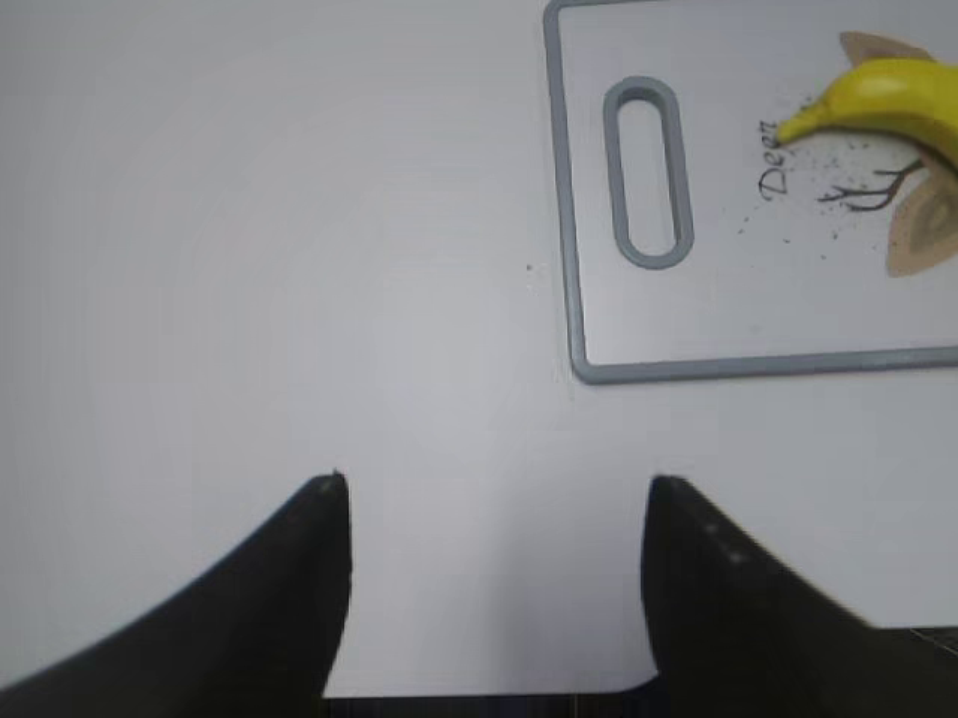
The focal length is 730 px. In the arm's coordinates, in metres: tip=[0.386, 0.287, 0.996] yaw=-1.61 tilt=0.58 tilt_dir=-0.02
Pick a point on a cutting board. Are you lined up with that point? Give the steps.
Cutting board: at (719, 320)
Spot straight below the gripper: (493, 513)
Gap right in the image ≈ 0.111 m
Gap up in the image ≈ 0.095 m
Image right, in the arm's axes = (cos(yaw), sin(yaw)) = (cos(-1.61), sin(-1.61)) = (-0.039, -0.999)
Image up, in the arm's axes = (-sin(yaw), cos(yaw)) = (0.999, -0.039)
Move = gap right × image right + gap up × image up = 0.111 × (-0.039, -0.999) + 0.095 × (0.999, -0.039) = (0.091, -0.115) m
Target = tip + move = (0.386, 0.287) + (0.091, -0.115) = (0.477, 0.172) m
Distance to move = √(0.091² + (-0.115)²) = 0.147 m
Lined up (within 0.02 m)? 0.147 ≥ 0.02, so no
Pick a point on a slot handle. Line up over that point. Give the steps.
Slot handle: at (647, 171)
Spot straight below the gripper: (493, 513)
Gap right in the image ≈ 0.080 m
Gap up in the image ≈ 0.178 m
Image right, in the arm's axes = (cos(yaw), sin(yaw)) = (cos(-1.61), sin(-1.61)) = (-0.039, -0.999)
Image up, in the arm's axes = (-sin(yaw), cos(yaw)) = (0.999, -0.039)
Move = gap right × image right + gap up × image up = 0.080 × (-0.039, -0.999) + 0.178 × (0.999, -0.039) = (0.175, -0.087) m
Target = tip + move = (0.386, 0.287) + (0.175, -0.087) = (0.561, 0.200) m
Distance to move = √(0.175² + (-0.087)²) = 0.195 m
Lined up before the move (within 0.02 m)? 0.195 ≥ 0.02, so no
